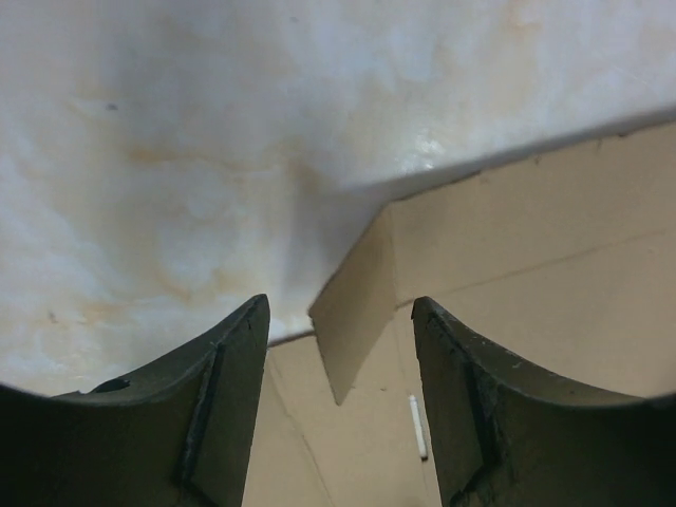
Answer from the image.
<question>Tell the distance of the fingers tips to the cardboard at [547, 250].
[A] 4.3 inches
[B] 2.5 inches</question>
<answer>A</answer>
